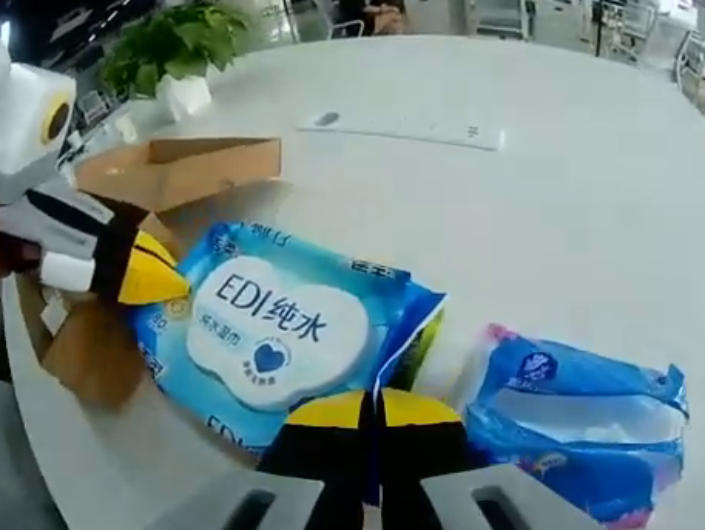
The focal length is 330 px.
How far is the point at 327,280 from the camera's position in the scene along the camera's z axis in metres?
0.162

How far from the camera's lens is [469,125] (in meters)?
0.363

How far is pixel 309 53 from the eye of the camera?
2.668 feet

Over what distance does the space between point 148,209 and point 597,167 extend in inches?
17.29

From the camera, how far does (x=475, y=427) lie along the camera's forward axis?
0.390 feet

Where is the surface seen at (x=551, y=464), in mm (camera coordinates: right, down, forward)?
(81, 85, 98)

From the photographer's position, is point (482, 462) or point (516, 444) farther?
point (516, 444)

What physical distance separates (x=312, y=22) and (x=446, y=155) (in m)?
5.407

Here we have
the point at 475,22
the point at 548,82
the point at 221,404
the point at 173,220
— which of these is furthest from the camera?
the point at 475,22

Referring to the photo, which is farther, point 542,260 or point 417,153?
point 417,153

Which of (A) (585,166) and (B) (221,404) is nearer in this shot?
(B) (221,404)

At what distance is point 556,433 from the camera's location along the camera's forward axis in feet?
0.331

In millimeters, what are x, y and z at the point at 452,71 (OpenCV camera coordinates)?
(183, -356, 505)

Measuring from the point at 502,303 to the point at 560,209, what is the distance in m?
0.121

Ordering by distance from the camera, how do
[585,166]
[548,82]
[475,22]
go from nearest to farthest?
[585,166] → [548,82] → [475,22]

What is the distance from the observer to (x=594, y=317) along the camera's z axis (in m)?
0.180

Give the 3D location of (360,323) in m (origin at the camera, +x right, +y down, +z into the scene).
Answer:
(0.003, 0.026, 0.143)

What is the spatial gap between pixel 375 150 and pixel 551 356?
30.3 cm

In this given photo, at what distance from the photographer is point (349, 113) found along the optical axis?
44.8cm

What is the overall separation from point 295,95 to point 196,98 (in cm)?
29.3

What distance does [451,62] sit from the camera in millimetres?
545

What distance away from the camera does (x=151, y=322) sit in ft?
0.551

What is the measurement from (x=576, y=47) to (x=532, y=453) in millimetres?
3034
